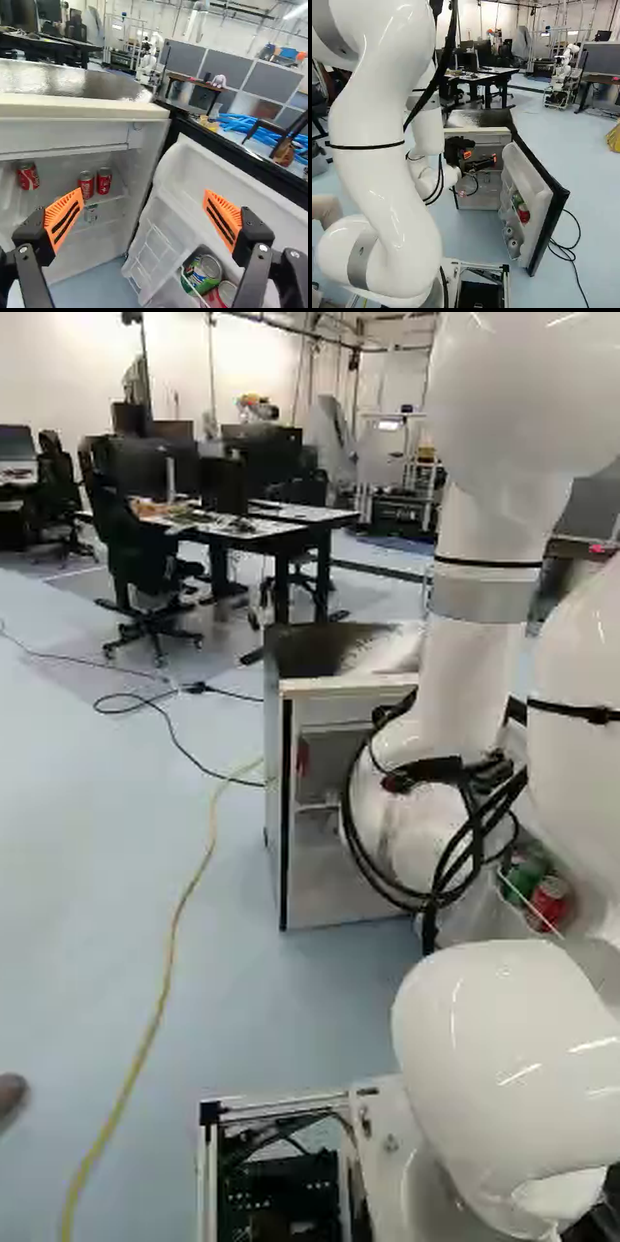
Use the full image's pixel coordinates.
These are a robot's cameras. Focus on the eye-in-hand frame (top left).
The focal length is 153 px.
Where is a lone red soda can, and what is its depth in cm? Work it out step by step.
Position in the image: (28, 176)
Edge pixels: (26, 162), (30, 189)
Size in pixels = √((30 - 26)² + (189 - 162)²) = 27 px
Physical size ≈ 10.1 cm
Distance = focal length × physical size / size in pixels = 153 × 10.1 / 27 = 57.2 cm
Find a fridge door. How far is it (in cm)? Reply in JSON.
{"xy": [208, 169], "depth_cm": 34.1}
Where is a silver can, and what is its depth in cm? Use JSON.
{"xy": [90, 213], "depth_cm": 65.6}
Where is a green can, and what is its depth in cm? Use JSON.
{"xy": [201, 273], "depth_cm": 35.9}
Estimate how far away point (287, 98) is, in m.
2.760
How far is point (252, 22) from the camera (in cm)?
504.5
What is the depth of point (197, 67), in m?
2.879
